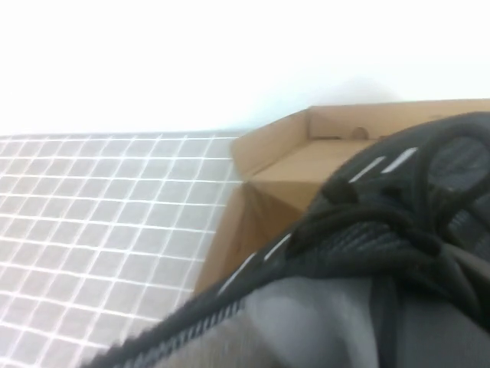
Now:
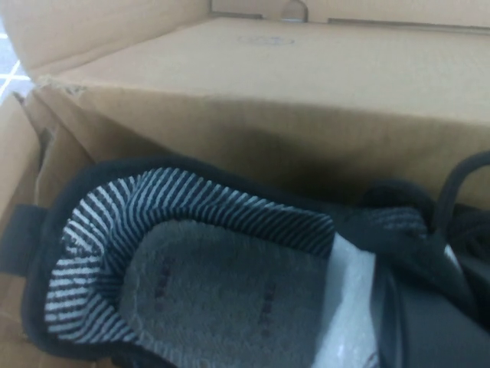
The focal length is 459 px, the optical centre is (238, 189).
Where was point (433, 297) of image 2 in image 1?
on the gripper
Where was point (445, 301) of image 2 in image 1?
on the gripper
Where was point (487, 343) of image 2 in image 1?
on the gripper
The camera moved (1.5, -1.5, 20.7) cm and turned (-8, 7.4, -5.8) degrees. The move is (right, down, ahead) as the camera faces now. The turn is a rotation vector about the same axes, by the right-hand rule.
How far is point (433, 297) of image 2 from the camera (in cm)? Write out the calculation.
Same point in image 1: it moves with the camera, so can't triangulate
Estimated depth: about 8.9 cm
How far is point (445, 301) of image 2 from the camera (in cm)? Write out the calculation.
Same point in image 1: it moves with the camera, so can't triangulate
Estimated depth: about 8.7 cm
